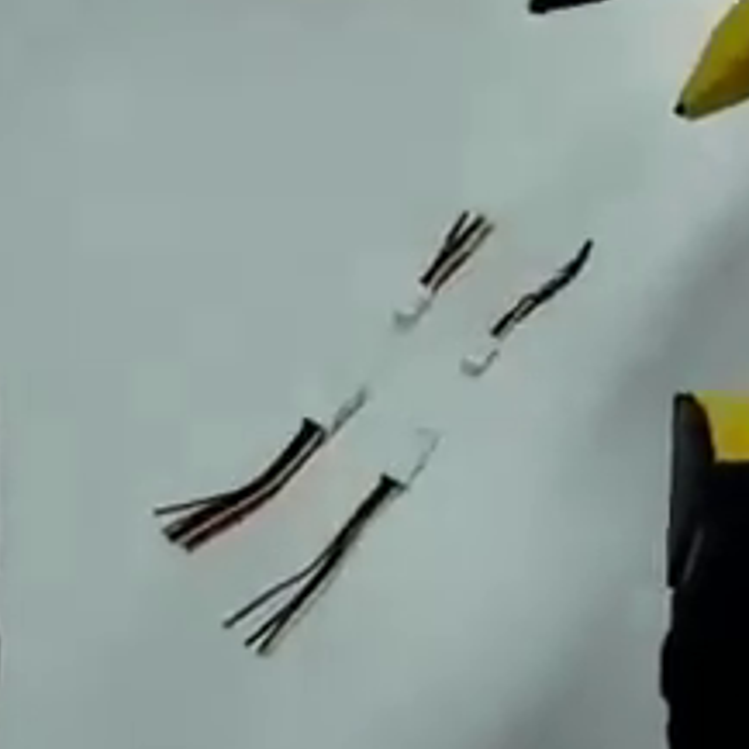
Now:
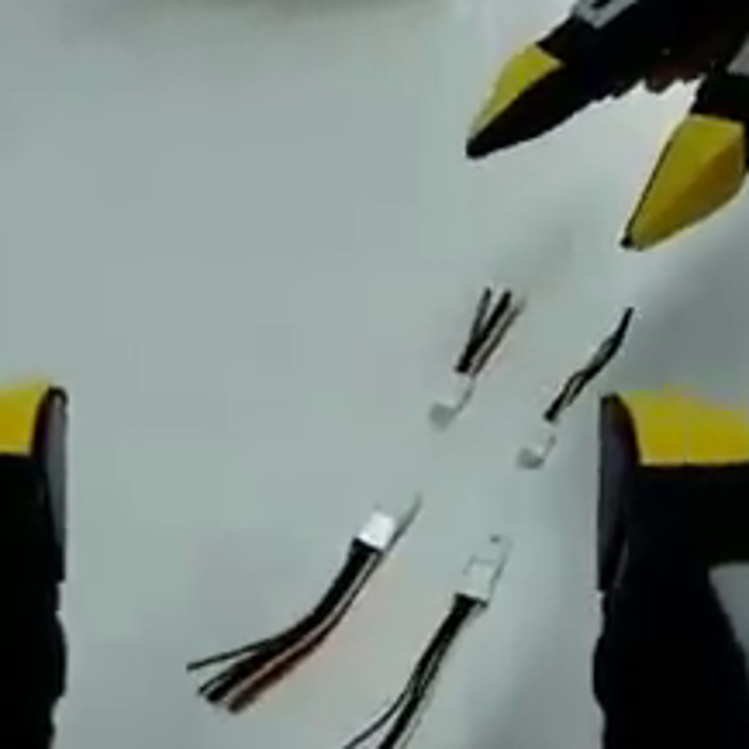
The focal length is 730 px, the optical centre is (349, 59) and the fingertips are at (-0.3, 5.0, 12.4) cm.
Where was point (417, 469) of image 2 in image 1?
[370, 364]
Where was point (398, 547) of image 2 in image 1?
[342, 429]
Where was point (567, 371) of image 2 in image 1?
[519, 292]
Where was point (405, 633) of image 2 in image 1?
[334, 503]
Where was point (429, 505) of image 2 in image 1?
[375, 397]
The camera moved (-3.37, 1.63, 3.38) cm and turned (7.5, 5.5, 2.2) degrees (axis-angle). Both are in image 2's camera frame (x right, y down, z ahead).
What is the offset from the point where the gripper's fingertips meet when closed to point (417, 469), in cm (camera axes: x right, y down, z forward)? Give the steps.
Match in image 1: (370, 364)
Lens distortion: large, but it has little effect on this depth
With the camera's turn undone = (370, 364) rotated by (-7.5, -5.5, -2.2) degrees = (313, 484)
Parallax in x = 313 - 417 = -104 px
Pixels from centre = 313 - 349 = -36 px
Depth = (focal length * move right - pixels from centre * move ahead) / parallax = (730 * (-3.37) - (-36) * 3.38) / (-104) = (-2460.1 - (-121.68)) / (-104) = -2338.42 / (-104) = 22.5 cm
Right of the camera: about 2.4 cm
Down from the camera: about 14.3 cm
From the fingertips = (right, down, depth) - fingertips = (2.4, 14.3, 22.5) - (-0.3, 5.0, 12.4) = (2.7, 9.3, 10.1) cm
Between the fingers? no
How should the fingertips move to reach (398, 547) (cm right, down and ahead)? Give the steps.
Match in image 1: (342, 429)
Lens distortion: too large to triangulate
Depth: about 18.7 cm
Right of the camera: about 1.5 cm
Down from the camera: about 14.9 cm
From the fingertips = (right, down, depth) - fingertips = (1.5, 14.9, 18.7) - (-0.3, 5.0, 12.4) = (1.8, 9.9, 6.3) cm
Between the fingers? no
